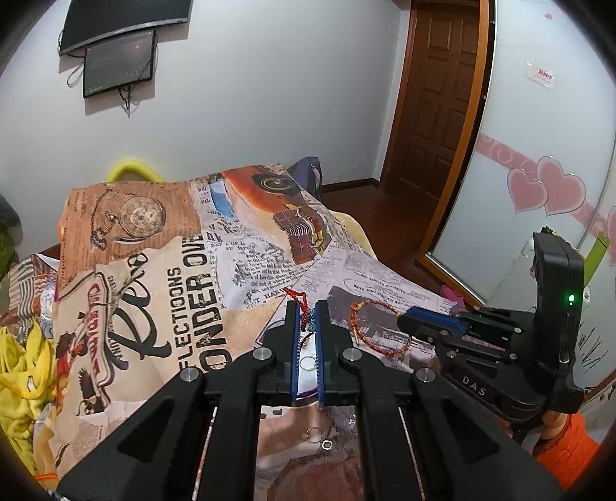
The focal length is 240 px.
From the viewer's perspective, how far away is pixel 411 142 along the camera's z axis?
177.6 cm

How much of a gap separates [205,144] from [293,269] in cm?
118.9

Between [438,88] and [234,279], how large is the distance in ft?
6.593

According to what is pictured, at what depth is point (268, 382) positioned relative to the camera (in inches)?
2.77

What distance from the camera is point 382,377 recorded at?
0.067m

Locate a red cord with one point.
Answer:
[297,296]

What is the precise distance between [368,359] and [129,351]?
0.967 feet

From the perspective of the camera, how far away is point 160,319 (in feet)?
0.887

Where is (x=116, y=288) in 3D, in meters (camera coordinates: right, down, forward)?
(-0.364, 0.075, 0.335)

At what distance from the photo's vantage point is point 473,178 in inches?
37.01

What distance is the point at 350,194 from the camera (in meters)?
2.106

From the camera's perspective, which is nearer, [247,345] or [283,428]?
[283,428]

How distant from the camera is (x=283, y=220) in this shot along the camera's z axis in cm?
58.4

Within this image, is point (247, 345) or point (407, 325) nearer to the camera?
point (407, 325)

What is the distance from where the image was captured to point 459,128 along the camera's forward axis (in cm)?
135.4

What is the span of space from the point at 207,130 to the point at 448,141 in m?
1.712

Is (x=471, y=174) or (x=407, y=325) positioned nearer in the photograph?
(x=407, y=325)

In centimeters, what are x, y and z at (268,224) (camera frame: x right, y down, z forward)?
(-9.8, -6.0, 57.7)
